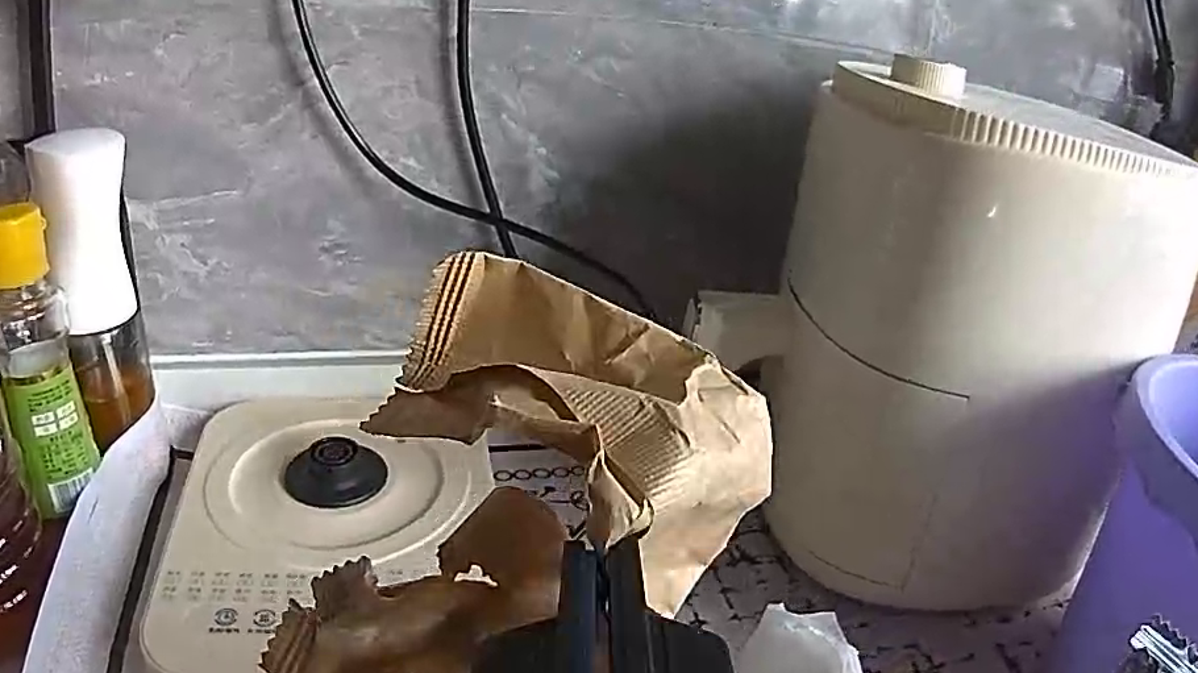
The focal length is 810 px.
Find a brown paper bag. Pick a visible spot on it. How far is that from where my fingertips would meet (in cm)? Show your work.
Where the fingertips would meet: pixel (588, 572), depth ≈ 13.1 cm
Brown paper bag: pixel (508, 345), depth ≈ 15.0 cm
Forward = object depth - fingertip depth = 15.0 - 13.1 = 1.9 cm
Right of the fingertips ≈ -1.5 cm
Down from the fingertips ≈ -3.8 cm
Straight-line distance = √(forward² + right² + down²) = √(1.9² + (-1.5)² + (-3.8)²) = 4.5 cm
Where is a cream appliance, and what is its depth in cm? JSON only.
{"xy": [990, 256], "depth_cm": 30.4}
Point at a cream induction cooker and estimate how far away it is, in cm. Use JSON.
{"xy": [288, 494], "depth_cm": 40.1}
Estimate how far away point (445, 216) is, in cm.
47.0
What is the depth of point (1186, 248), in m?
0.305
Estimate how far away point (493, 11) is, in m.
0.420
